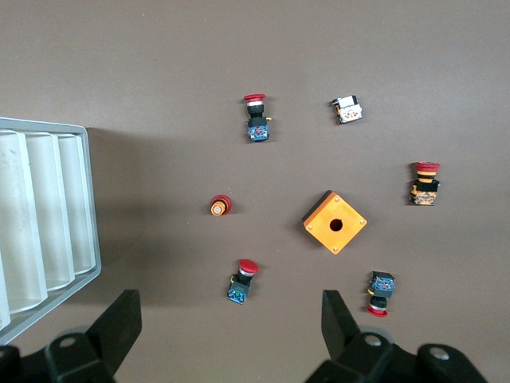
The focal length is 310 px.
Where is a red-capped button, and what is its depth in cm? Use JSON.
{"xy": [249, 266], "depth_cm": 57.6}
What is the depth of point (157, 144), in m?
0.567
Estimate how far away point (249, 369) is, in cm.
63.4
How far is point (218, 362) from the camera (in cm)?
63.4
